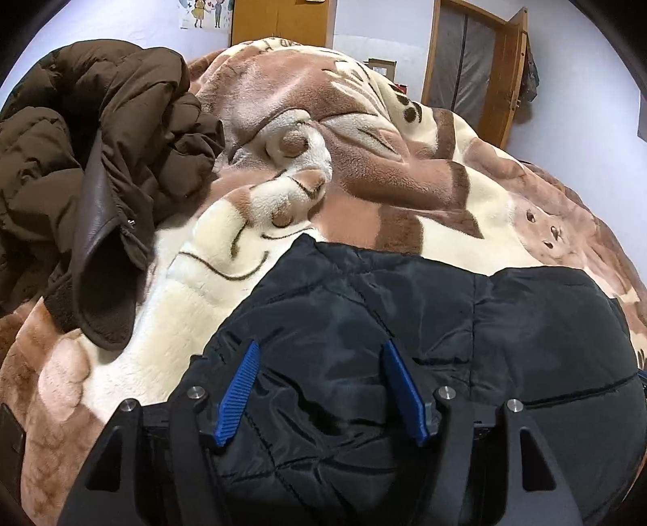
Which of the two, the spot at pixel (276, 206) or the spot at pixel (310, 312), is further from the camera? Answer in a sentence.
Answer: Depth comparison of the spot at pixel (276, 206) and the spot at pixel (310, 312): the farther is the spot at pixel (276, 206).
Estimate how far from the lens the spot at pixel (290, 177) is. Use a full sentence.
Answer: The camera's distance to the spot at pixel (290, 177) comes out to 11.6 inches.
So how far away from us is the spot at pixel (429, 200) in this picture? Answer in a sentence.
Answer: The estimated depth of the spot at pixel (429, 200) from the camera is 14.5 inches.
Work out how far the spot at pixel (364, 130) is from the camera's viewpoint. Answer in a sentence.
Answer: The camera is separated from the spot at pixel (364, 130) by 12.8 inches.
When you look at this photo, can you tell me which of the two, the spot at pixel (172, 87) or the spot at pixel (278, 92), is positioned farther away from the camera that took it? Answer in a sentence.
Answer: Between the spot at pixel (172, 87) and the spot at pixel (278, 92), the object deeper in the scene is the spot at pixel (278, 92).
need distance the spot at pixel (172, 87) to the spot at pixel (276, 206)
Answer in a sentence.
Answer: Taking depth into account, the spot at pixel (172, 87) and the spot at pixel (276, 206) are 7.9 inches apart.
